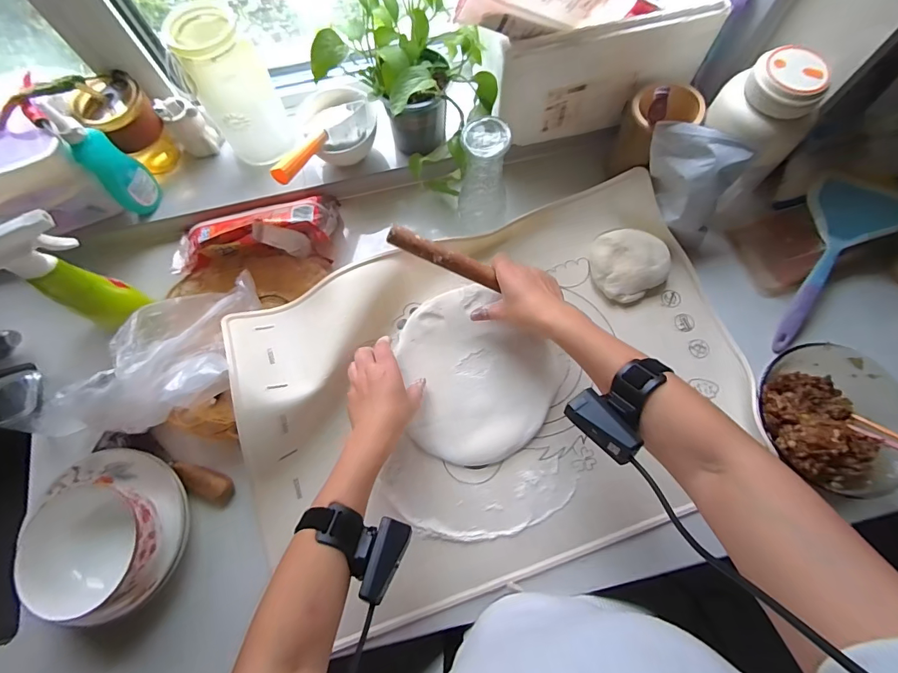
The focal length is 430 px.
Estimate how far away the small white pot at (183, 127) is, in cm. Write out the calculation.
Edges: (167, 97), (211, 156)
True size ≈ 10.7 cm
Size in pixels = √((211 − 167)² + (156 − 97)²) = 74 px
Distance = focal length × true size / size in pixels = 430 × 10.7 / 74 = 62.2 cm
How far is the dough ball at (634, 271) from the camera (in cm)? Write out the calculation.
Edges: (588, 266), (671, 266)
True size ≈ 11.5 cm
Size in pixels = 671 − 588 = 83 px
Distance = focal length × true size / size in pixels = 430 × 11.5 / 83 = 59.6 cm
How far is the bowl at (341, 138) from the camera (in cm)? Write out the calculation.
Edges: (336, 86), (336, 167)
True size ≈ 11.7 cm
Size in pixels = 167 − 86 = 81 px
Distance = focal length × true size / size in pixels = 430 × 11.7 / 81 = 62.1 cm
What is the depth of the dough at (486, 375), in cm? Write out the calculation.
Edges: (474, 284), (474, 468)
True size ≈ 24.6 cm
Size in pixels = 468 − 284 = 184 px
Distance = focal length × true size / size in pixels = 430 × 24.6 / 184 = 57.5 cm
